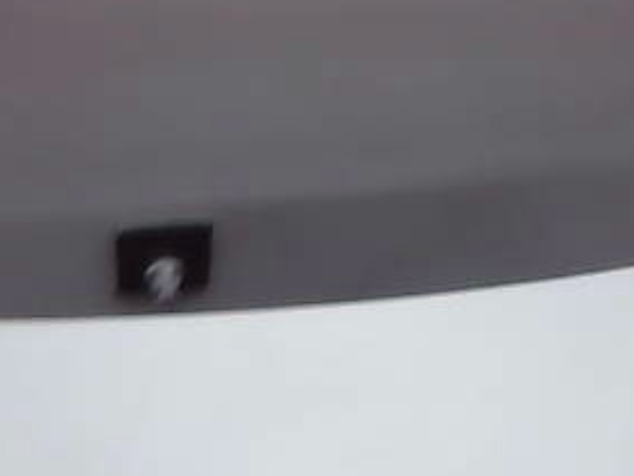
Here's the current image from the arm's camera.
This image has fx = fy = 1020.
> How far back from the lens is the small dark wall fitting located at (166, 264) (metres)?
roughly 0.968 metres
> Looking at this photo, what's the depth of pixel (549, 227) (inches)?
roughly 41.8 inches
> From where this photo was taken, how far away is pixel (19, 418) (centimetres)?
roughly 46.6 centimetres
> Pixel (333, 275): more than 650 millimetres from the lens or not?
yes
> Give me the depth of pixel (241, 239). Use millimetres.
roughly 977 millimetres
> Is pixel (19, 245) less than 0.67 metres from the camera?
no
